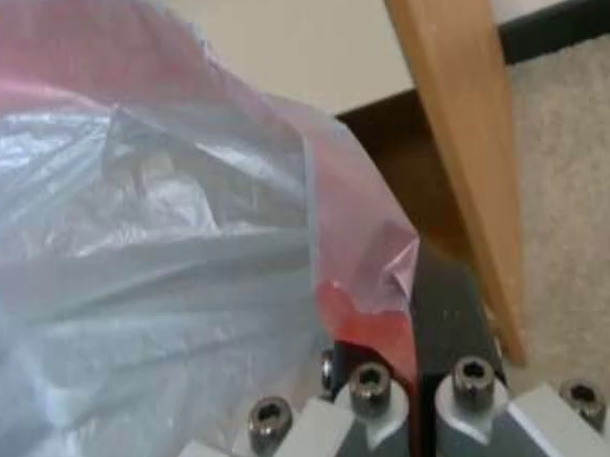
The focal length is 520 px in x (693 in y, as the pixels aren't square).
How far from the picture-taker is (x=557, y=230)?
55.8cm

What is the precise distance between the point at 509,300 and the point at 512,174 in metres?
0.18

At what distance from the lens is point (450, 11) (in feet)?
1.31

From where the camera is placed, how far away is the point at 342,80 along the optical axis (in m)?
0.36

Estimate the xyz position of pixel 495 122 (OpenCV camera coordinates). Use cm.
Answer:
(20.7, -8.6, 53.7)

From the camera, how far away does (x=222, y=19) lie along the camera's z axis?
34.8cm

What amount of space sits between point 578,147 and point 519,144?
7.4 centimetres

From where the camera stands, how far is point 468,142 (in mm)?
391

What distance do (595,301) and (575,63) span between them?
30.0 cm

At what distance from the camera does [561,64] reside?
68.3 centimetres

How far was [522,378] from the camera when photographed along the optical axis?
1.621ft

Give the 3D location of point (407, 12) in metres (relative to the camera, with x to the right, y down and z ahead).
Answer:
(0.062, -0.097, 0.301)

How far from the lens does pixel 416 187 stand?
0.58 m

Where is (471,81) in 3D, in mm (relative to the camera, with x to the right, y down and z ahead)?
(147, -97, 437)

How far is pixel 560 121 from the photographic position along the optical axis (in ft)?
2.09
